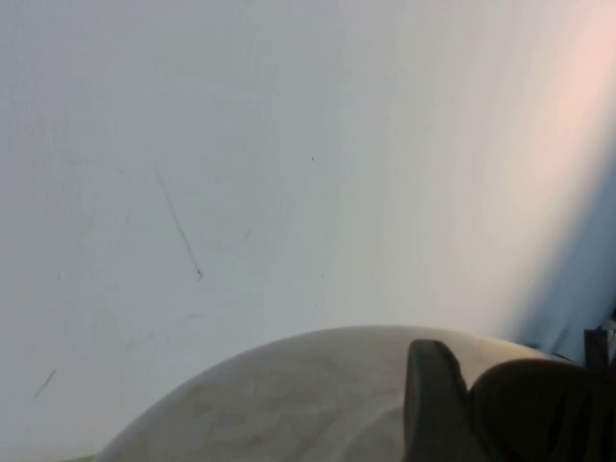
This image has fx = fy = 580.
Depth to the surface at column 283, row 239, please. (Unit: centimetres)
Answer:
approximately 56 centimeters
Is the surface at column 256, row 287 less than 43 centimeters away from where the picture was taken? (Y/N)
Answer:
N
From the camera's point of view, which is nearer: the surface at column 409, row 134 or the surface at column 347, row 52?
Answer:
the surface at column 347, row 52
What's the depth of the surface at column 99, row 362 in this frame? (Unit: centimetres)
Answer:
approximately 49 centimeters
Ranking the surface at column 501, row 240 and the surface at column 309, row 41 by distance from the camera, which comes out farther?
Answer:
the surface at column 501, row 240
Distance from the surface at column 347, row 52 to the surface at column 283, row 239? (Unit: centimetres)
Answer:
approximately 18 centimeters
